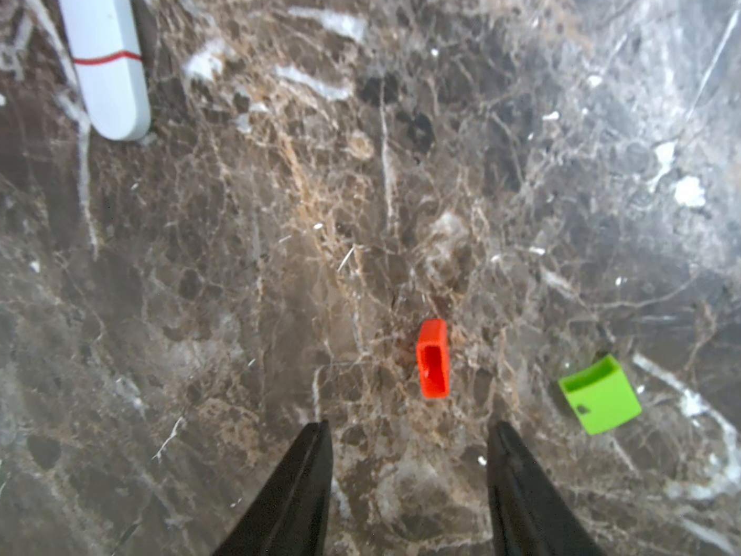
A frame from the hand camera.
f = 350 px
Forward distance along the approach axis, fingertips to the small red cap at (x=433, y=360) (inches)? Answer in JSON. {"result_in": 1.0}
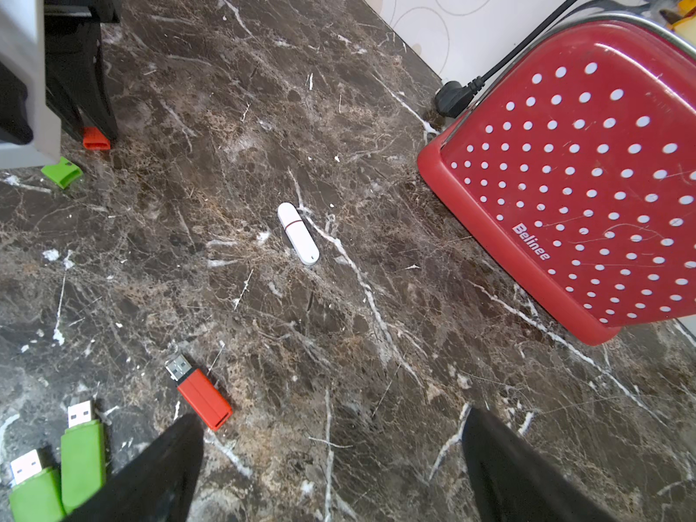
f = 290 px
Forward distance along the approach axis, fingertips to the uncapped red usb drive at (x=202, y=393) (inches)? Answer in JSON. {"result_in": 3.1}
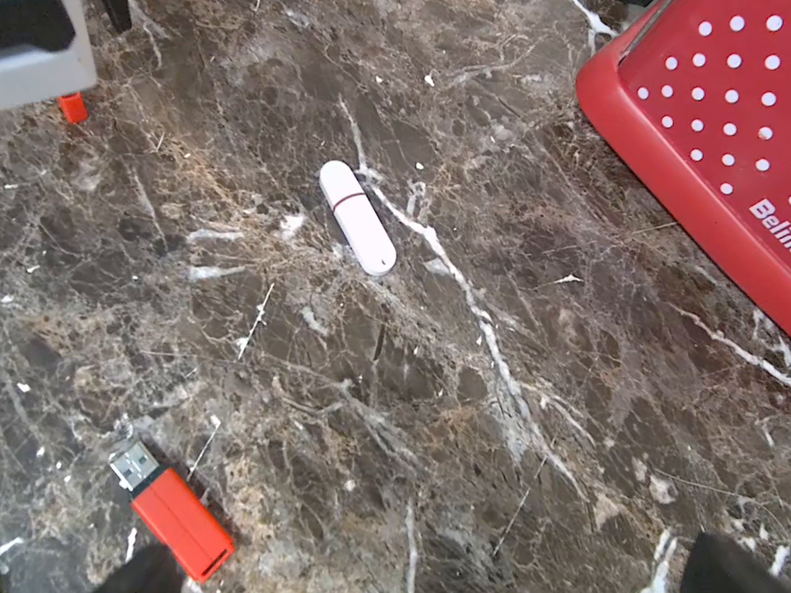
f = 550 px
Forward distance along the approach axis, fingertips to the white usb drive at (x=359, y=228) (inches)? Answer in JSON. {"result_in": 7.2}
